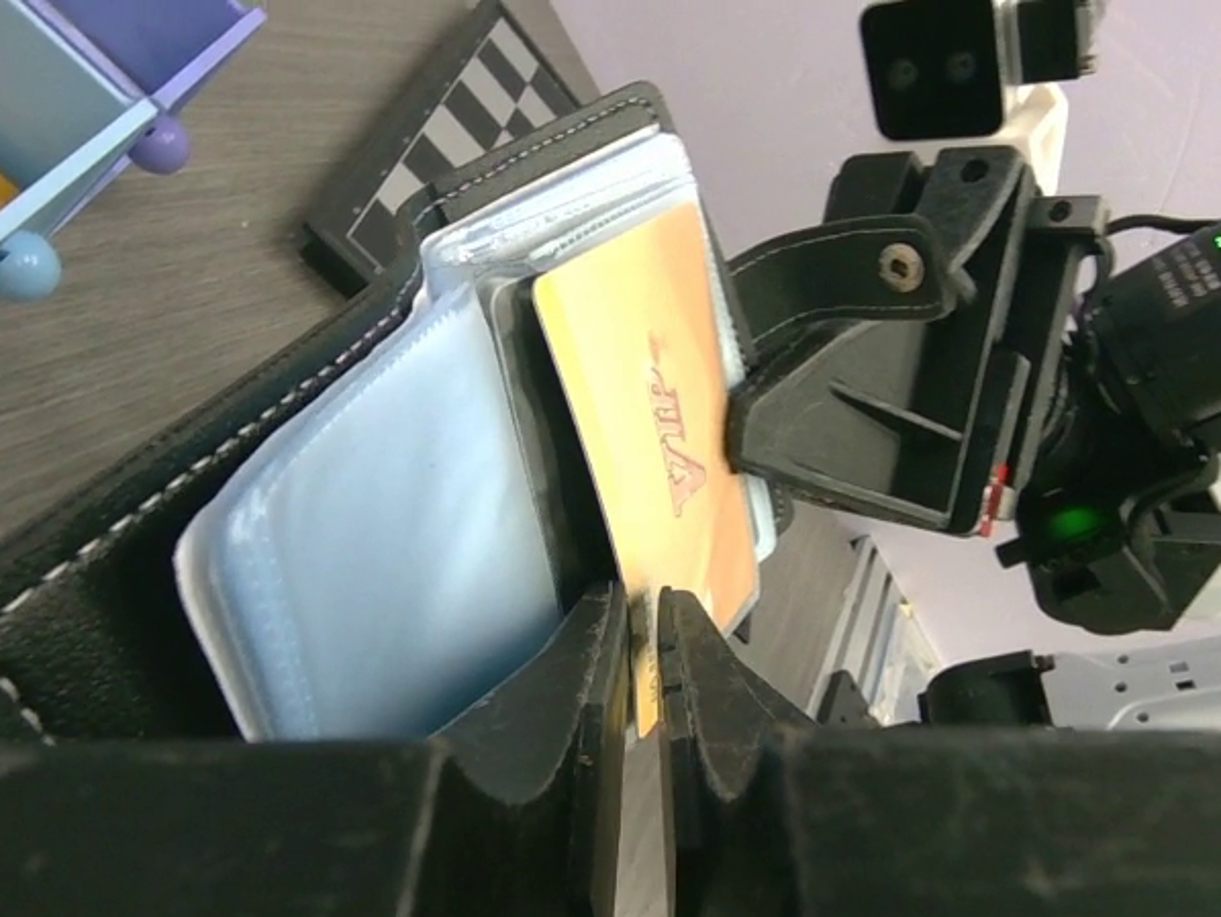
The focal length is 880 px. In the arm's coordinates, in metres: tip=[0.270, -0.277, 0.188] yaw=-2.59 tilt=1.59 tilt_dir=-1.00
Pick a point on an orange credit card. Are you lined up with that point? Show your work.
Orange credit card: at (621, 301)
Going straight down, the gripper lands at: (135, 841)
Offset right in the picture ≈ -0.032 m (measured parallel to the ground, though from here the point appears right of the landing spot)
Offset up in the picture ≈ 0.030 m
Picture right, in the arm's axes = (cos(yaw), sin(yaw)) = (cos(-2.59), sin(-2.59)) = (-0.852, -0.524)
Picture up, in the arm's axes = (-sin(yaw), cos(yaw)) = (0.524, -0.852)
Move = offset right × picture right + offset up × picture up = -0.032 × (-0.852, -0.524) + 0.030 × (0.524, -0.852) = (0.043, -0.009) m
Goal = tip + move = (0.270, -0.277) + (0.043, -0.009) = (0.313, -0.286) m
Length of the move = √(0.043² + (-0.009)²) = 0.044 m
Lined up (within 0.02 m)? 0.044 ≥ 0.02, so no
